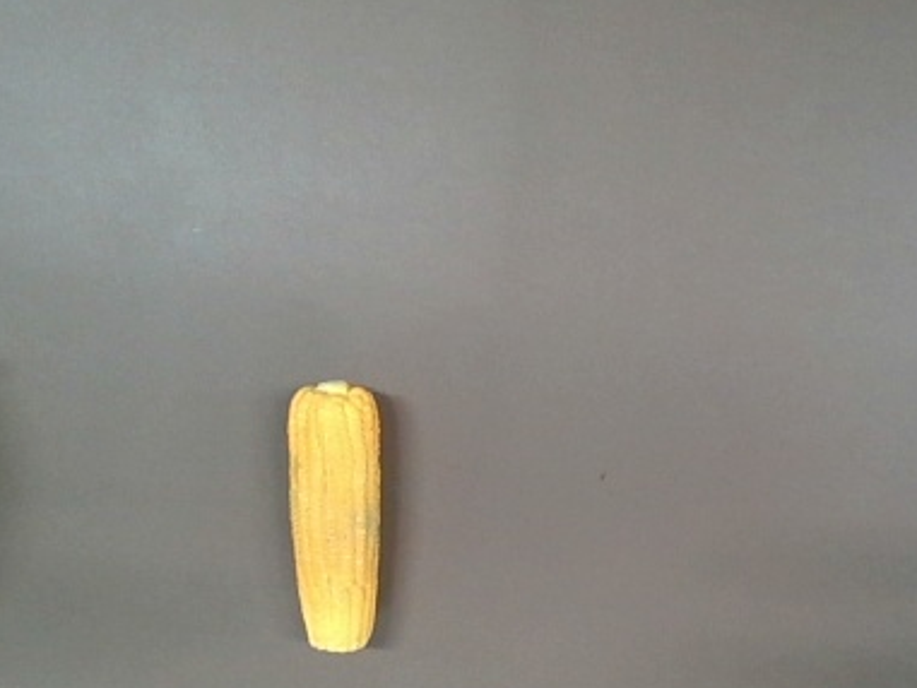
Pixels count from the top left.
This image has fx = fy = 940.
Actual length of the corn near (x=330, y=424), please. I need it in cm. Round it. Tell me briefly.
15 cm.
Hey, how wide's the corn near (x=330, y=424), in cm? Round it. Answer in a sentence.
It measures about 5 cm.
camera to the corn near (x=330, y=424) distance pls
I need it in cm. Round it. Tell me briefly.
About 51 cm from the camera.
